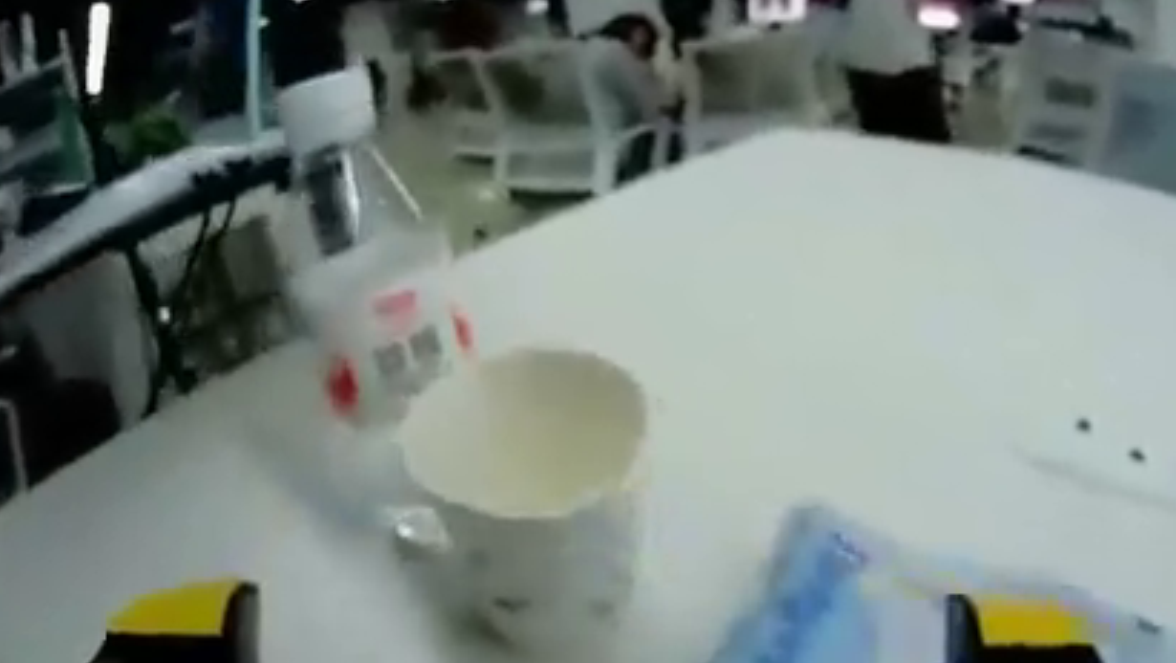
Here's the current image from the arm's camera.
the cup depth = 19 centimetres
the cup measured width = 5 centimetres
the cup at (x=523, y=440) → the bottle at (x=365, y=262) length = 7 centimetres
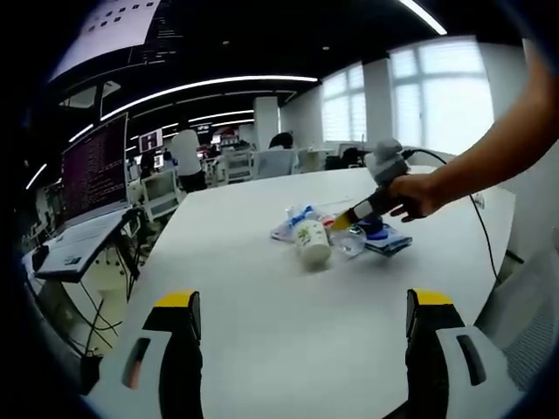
the white cup depth = 34 centimetres
the white cup measured width = 6 centimetres
